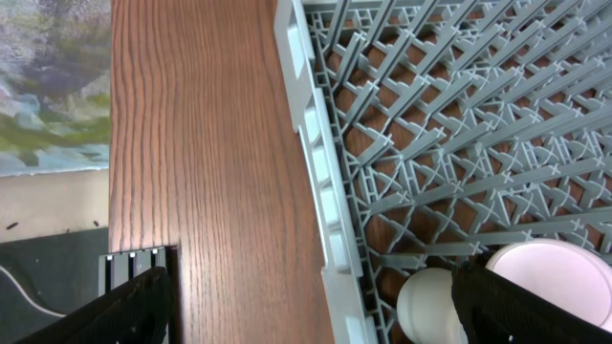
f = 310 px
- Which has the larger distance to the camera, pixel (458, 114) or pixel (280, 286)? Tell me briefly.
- The farther one is pixel (458, 114).
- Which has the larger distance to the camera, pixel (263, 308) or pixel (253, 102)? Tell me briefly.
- The farther one is pixel (253, 102).
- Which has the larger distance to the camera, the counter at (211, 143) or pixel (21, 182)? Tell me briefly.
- The farther one is pixel (21, 182).
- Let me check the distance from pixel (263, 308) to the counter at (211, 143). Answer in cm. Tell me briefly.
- Estimated: 18.5 centimetres.
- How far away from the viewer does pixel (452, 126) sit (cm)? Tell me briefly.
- The camera is 37.0 centimetres from pixel (452, 126).
